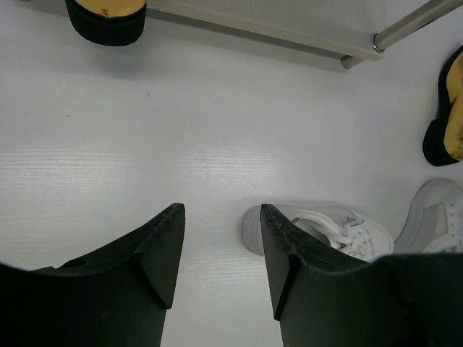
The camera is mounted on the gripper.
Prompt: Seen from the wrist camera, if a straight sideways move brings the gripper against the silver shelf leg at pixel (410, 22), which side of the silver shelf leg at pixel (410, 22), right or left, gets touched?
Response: Left.

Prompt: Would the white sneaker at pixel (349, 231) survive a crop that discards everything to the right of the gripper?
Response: No.

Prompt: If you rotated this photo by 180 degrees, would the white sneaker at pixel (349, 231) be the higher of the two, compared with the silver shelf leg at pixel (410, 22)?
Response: Yes.

